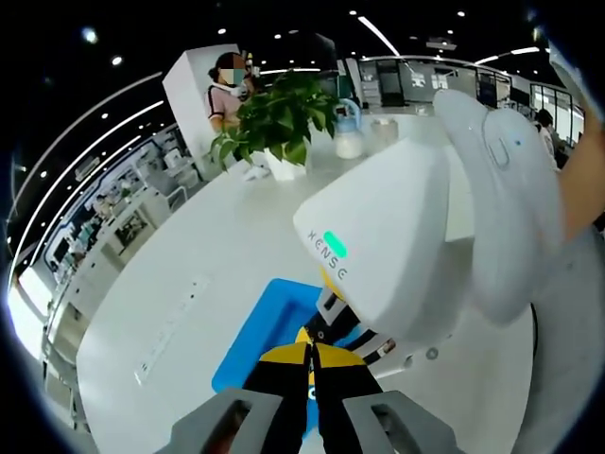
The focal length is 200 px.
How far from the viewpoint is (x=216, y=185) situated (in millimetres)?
800

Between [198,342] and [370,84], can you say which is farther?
[370,84]

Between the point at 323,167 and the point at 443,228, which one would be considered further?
the point at 323,167

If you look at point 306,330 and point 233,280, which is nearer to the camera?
point 306,330

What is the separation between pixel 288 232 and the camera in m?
0.416

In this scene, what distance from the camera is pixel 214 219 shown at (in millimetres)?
556

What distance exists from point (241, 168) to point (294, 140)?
501 millimetres

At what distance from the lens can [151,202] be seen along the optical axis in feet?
5.582

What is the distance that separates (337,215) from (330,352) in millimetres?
81

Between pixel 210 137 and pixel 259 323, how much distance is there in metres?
2.796

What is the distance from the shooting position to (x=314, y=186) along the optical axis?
1.753 ft

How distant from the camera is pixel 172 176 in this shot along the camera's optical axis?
1765 mm

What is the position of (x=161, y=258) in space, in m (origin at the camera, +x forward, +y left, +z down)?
(0.492, 0.474, 0.047)

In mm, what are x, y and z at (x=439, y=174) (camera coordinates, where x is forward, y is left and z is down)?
(38, -30, -16)

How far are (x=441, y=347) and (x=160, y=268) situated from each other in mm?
663

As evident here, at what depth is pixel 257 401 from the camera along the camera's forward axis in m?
0.047

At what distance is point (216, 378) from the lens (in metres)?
0.169

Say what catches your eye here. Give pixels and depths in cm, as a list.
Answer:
- blue container (263, 323): 24.1 cm
- potted plant (279, 118): 39.8 cm
